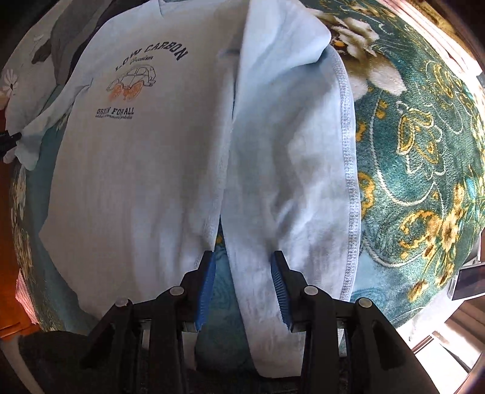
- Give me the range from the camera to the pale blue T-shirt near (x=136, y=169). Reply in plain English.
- Looks like 14.4 centimetres.
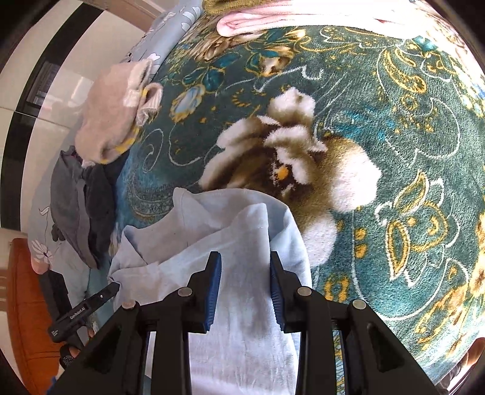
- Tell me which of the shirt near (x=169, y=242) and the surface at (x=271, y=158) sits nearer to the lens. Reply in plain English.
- The surface at (x=271, y=158) is closest.
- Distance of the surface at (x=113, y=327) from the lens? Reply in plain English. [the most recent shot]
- 5.0 centimetres.
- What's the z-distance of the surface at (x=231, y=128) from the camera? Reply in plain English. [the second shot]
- 18.4 centimetres.
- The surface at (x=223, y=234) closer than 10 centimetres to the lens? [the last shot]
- No
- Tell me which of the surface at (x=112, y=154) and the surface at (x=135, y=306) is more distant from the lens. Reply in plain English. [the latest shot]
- I'd go with the surface at (x=112, y=154).
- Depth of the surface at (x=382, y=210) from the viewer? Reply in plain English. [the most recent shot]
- Estimated at 10.1 centimetres.
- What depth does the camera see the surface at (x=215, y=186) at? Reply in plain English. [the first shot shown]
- Estimated at 12.7 centimetres.
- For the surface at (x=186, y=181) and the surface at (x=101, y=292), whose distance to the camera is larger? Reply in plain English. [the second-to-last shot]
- I'd go with the surface at (x=101, y=292).
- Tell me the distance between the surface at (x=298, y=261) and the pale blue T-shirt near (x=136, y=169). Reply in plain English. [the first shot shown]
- Roughly 15.0 centimetres.
